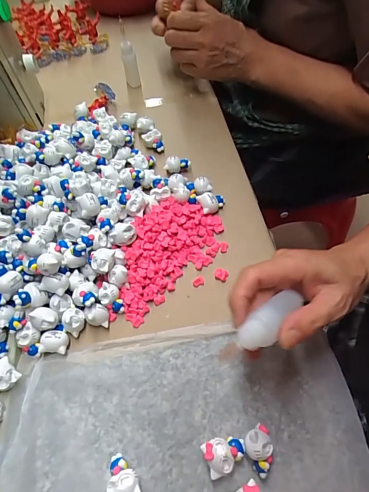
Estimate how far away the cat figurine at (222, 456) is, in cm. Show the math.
Edges: (203, 458), (244, 443)
Actual span ≈ 3.5 cm
Span in the image = sqrt((244 - 203)^2 + (458 - 443)^2) = 44 px
Focal length ≈ 320 px
Distance = focal length * actual span / span in the image = 320 * 3.5 / 44 = 25.5 cm
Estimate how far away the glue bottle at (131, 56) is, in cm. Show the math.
Edges: (120, 16), (135, 88)
Actual span ≈ 11.3 cm
Span in the image = sqrt((135 - 120)^2 + (88 - 16)^2) = 74 px
Distance = focal length * actual span / span in the image = 320 * 11.3 / 74 = 48.9 cm
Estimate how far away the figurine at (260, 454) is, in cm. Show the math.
Edges: (252, 429), (266, 477)
Actual span ≈ 4.1 cm
Span in the image = sqrt((266 - 252)^2 + (477 - 429)^2) = 50 px
Distance = focal length * actual span / span in the image = 320 * 4.1 / 50 = 26.2 cm
